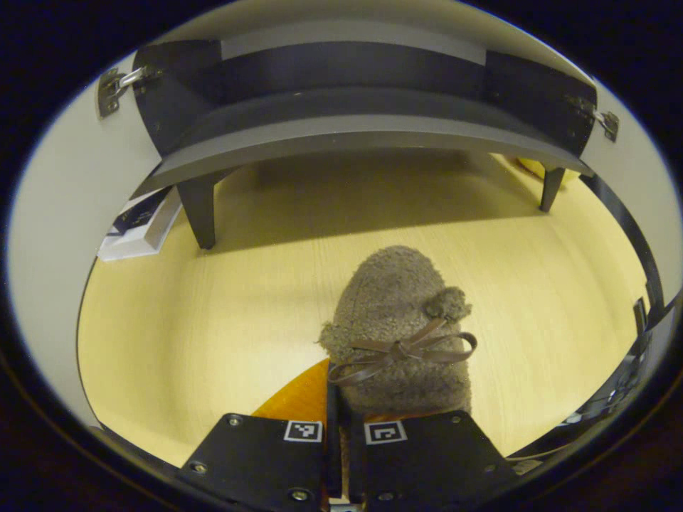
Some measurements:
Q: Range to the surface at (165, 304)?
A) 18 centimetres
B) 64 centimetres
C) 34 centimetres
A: A
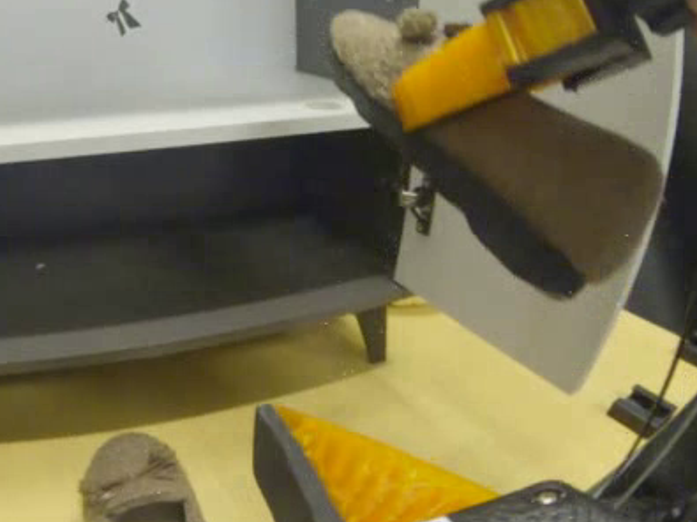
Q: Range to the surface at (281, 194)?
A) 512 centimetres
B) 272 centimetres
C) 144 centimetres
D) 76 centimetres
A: D
